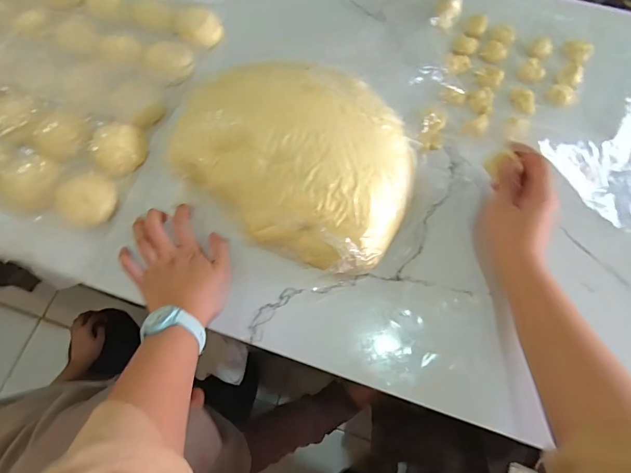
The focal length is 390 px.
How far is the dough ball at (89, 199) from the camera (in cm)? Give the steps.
Opposite edges: (53, 197), (118, 197)
True span ≈ 7.5 cm
Span in pixels = 118 - 53 = 65 px
Depth = focal length * true span / span in pixels = 390 * 7.5 / 65 = 45.0 cm
